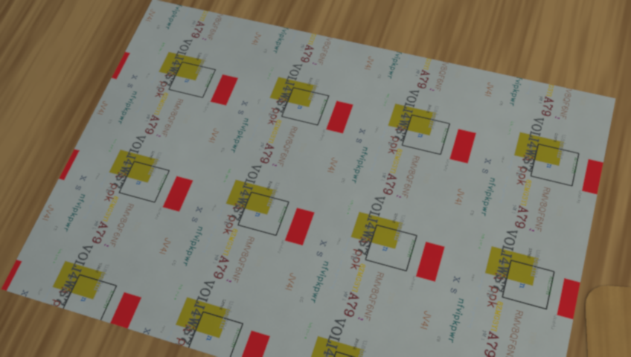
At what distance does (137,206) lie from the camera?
46.4 cm

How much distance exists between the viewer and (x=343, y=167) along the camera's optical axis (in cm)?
46.5

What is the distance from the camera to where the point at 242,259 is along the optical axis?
444mm

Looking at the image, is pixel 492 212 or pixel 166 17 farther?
pixel 166 17

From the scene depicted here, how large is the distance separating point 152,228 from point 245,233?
5.3 centimetres

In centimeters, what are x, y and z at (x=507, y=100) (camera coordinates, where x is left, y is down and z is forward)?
(-11.2, -4.6, 47.8)

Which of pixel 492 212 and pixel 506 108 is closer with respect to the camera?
pixel 492 212

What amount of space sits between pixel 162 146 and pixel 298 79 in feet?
0.300

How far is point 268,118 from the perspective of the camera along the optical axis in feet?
1.591

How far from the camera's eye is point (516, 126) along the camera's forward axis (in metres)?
0.469

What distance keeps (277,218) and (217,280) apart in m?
0.048

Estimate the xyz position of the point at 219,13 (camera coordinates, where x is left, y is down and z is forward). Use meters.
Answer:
(0.062, -0.106, 0.526)

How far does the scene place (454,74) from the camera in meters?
0.489

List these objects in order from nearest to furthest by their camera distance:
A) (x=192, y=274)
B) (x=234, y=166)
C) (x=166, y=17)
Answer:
(x=192, y=274) < (x=234, y=166) < (x=166, y=17)

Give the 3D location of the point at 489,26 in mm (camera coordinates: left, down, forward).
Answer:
(-108, -94, 504)

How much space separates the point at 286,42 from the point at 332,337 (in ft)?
0.630

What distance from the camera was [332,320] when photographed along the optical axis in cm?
42.4

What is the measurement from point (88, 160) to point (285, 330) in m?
0.160

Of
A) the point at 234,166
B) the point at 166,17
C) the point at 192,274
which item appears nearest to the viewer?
the point at 192,274

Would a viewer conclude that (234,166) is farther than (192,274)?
Yes

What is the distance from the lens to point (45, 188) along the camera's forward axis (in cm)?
47.5

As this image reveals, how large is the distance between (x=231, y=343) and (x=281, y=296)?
36 mm

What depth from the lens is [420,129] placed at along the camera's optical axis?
47.3 cm
